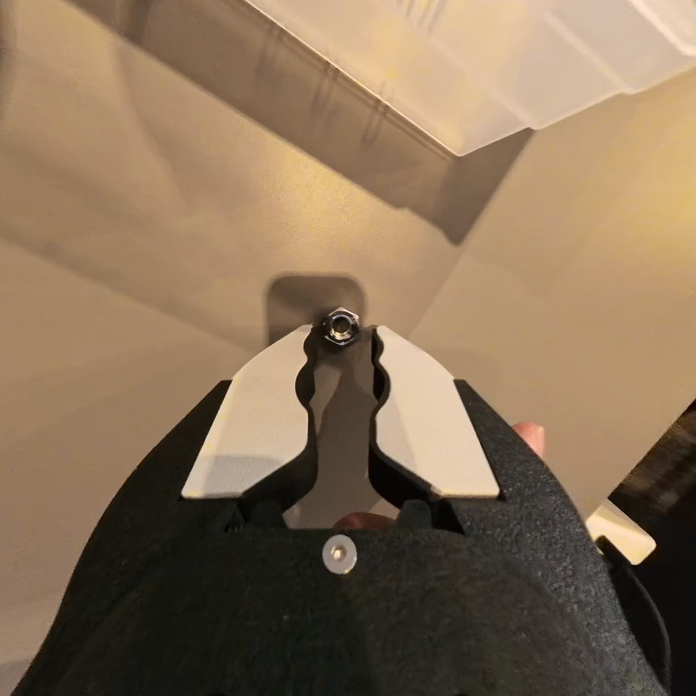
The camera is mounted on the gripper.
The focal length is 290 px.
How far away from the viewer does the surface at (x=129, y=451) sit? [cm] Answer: 15.9 centimetres.
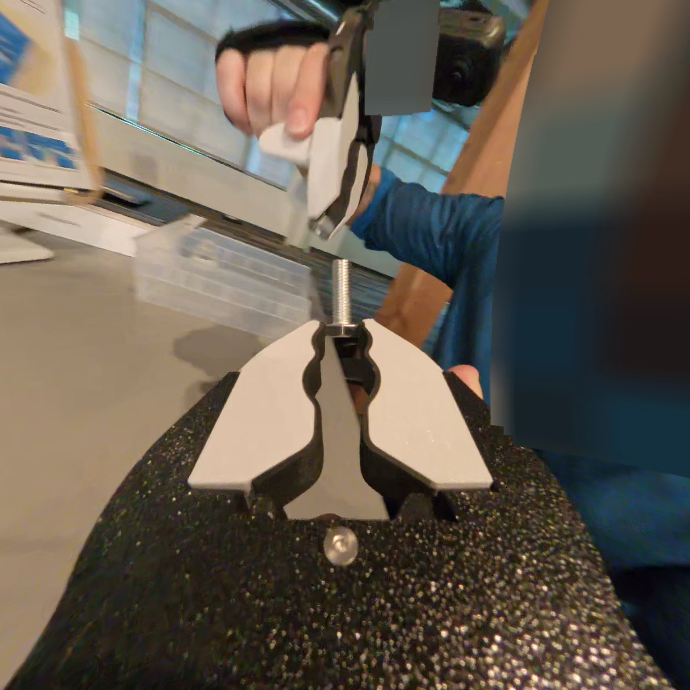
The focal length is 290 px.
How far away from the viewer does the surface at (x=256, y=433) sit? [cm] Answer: 7.3 centimetres.
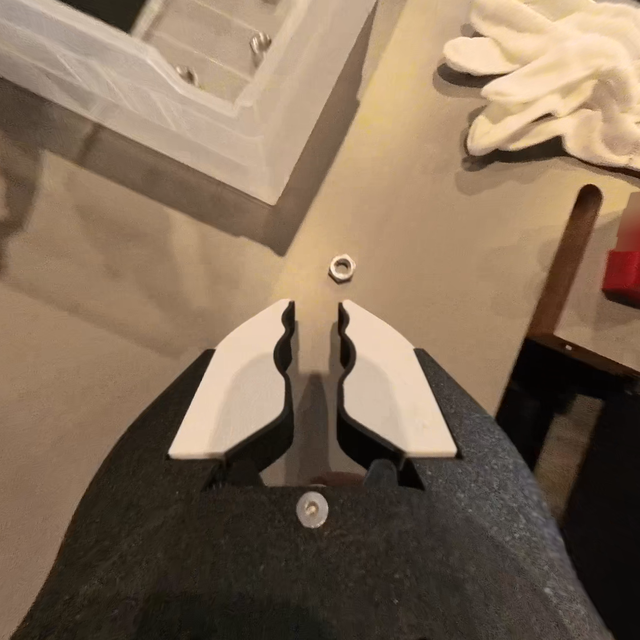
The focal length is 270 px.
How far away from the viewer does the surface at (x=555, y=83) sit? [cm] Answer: 16.8 centimetres.
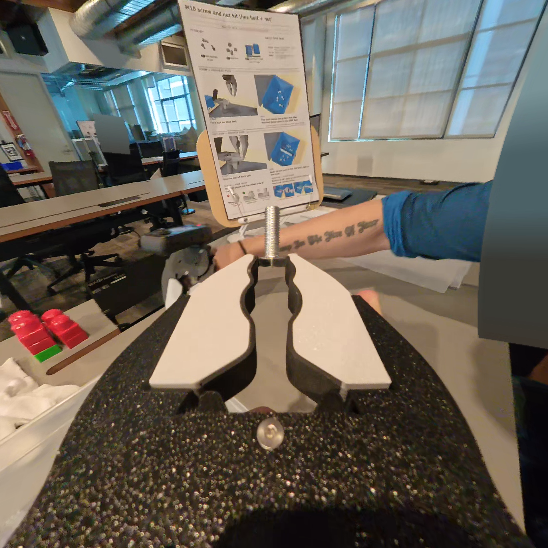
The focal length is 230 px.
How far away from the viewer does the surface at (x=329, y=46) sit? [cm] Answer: 449.9 centimetres.
